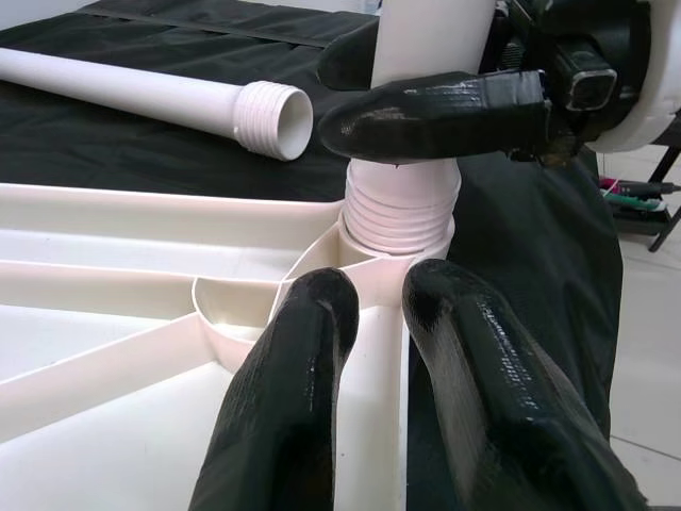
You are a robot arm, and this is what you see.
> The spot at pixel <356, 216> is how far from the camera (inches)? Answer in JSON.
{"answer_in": 6.7}
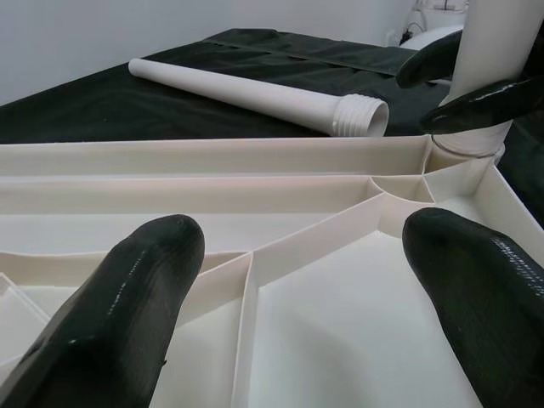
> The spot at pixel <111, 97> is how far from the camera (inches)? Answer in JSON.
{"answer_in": 15.8}
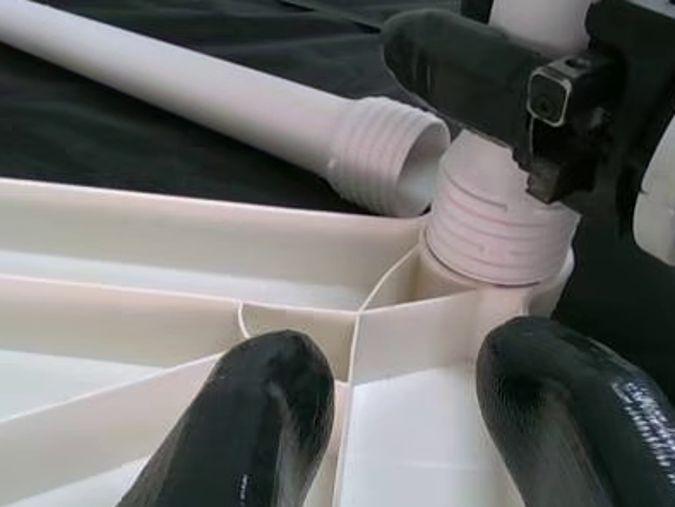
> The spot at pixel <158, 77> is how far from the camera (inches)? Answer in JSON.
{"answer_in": 12.6}
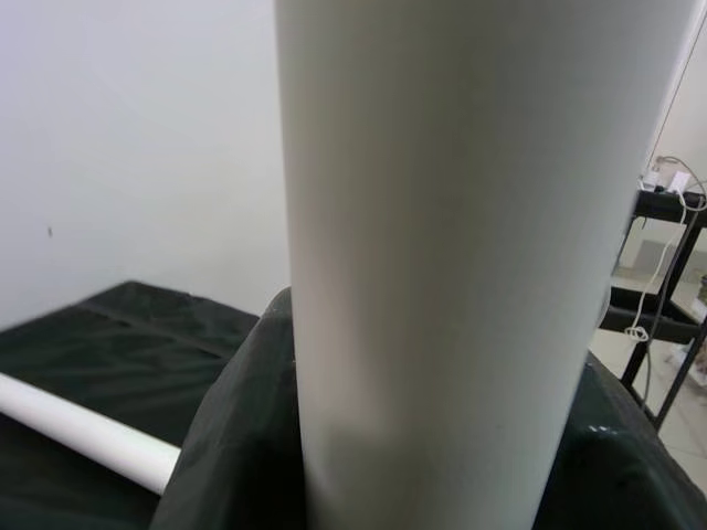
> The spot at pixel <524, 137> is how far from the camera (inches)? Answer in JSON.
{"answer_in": 1.8}
